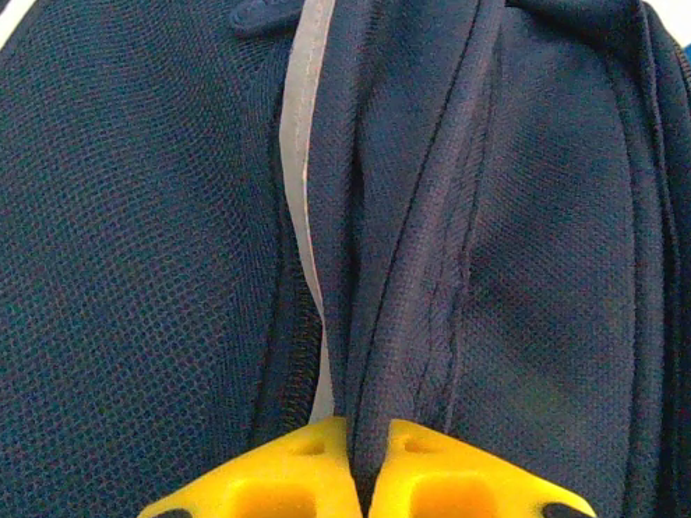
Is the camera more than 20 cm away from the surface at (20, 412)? Nope
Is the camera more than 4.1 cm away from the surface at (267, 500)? Yep
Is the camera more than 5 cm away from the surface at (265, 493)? Yep
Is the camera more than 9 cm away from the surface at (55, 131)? Yep
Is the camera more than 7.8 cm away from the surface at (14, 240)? Yep
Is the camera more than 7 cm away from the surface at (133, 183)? Yep
